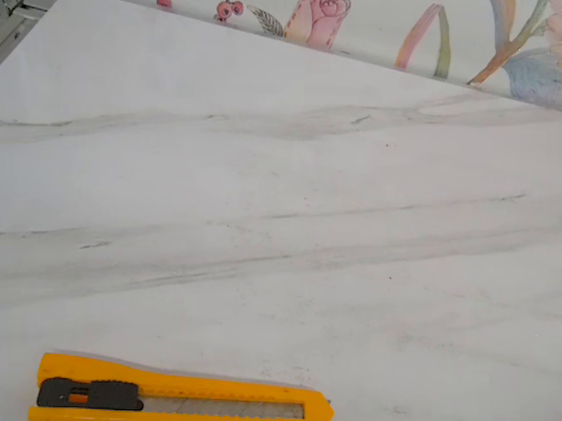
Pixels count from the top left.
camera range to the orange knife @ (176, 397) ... 10 inches
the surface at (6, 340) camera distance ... 11 inches
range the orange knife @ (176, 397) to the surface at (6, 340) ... 4 inches
